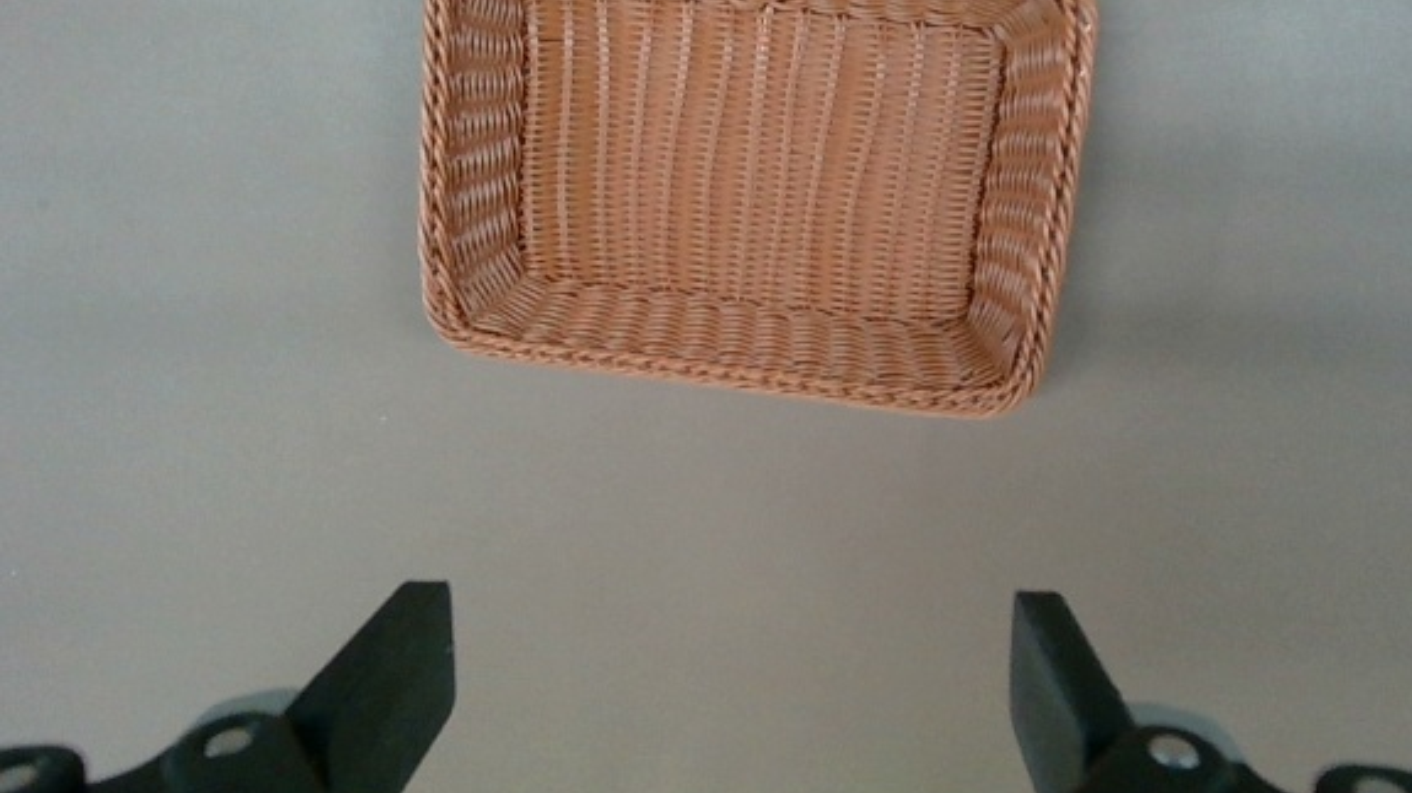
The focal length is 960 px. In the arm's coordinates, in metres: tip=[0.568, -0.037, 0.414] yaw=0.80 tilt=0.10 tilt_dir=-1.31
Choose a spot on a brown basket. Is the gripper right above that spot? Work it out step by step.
Brown basket: at (760, 153)
Spot straight below the gripper: (813, 265)
Offset right in the picture: about -0.030 m
Offset up in the picture: about 0.067 m
Picture right, in the arm's axes = (cos(yaw), sin(yaw)) = (cos(0.80), sin(0.80)) = (0.697, 0.717)
Picture up, in the arm's axes = (-sin(yaw), cos(yaw)) = (-0.717, 0.697)
Move = offset right * picture right + offset up * picture up = -0.030 * (0.697, 0.717) + 0.067 * (-0.717, 0.697) = (-0.069, 0.025) m
Goal = tip + move = (0.568, -0.037) + (-0.069, 0.025) = (0.499, -0.012) m
Distance to move = sqrt((-0.069)^2 + 0.025^2) = 0.073 m
Lined up (within 0.02 m)? 0.073 >= 0.02, so no
